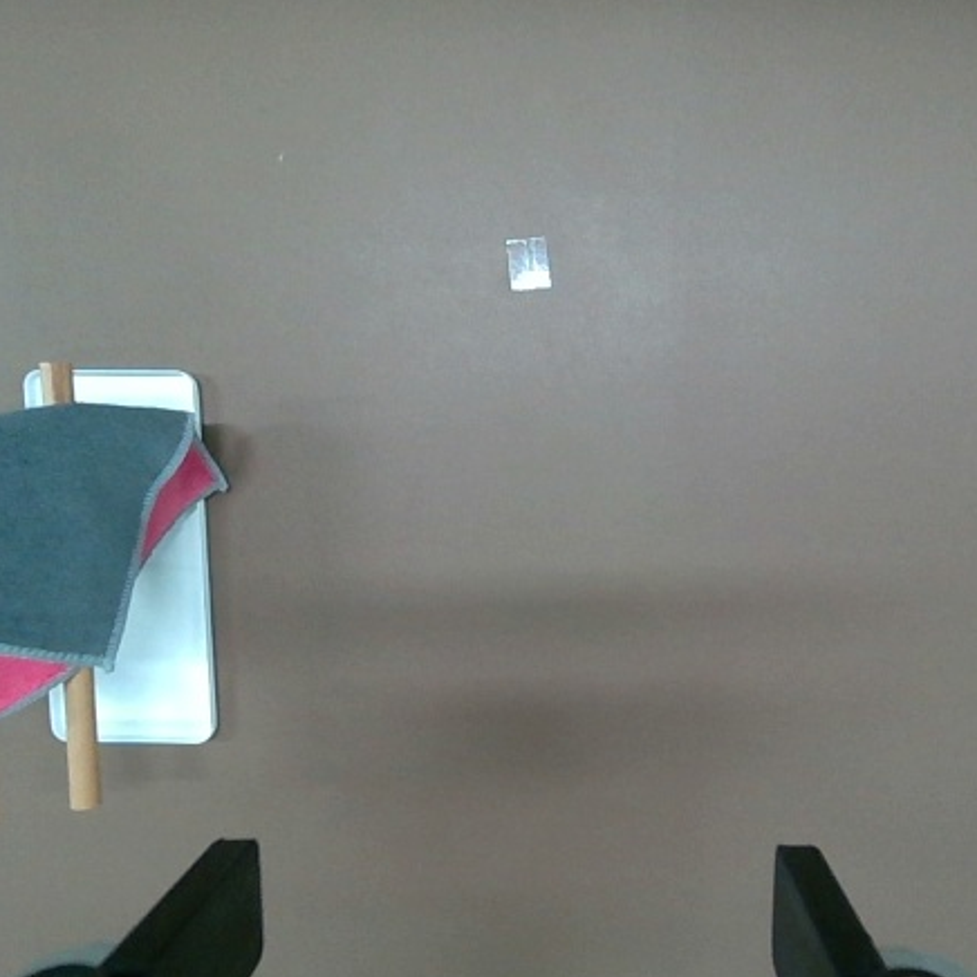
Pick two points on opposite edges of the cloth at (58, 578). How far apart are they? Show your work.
Actual size: about 14.5 cm
Edge pixels: (51, 686), (71, 407)
Apparent size = sqrt((71 - 51)^2 + (686 - 407)^2) = 280 px
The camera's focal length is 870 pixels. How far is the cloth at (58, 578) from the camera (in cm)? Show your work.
Distance = focal length * actual size / apparent size = 870 * 14.5 / 280 = 45.1 cm
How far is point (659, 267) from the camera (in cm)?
52.9
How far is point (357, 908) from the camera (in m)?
0.586
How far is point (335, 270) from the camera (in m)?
0.530
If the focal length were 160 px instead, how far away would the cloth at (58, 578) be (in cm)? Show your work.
Distance = focal length * actual size / apparent size = 160 * 14.5 / 280 = 8.3 cm
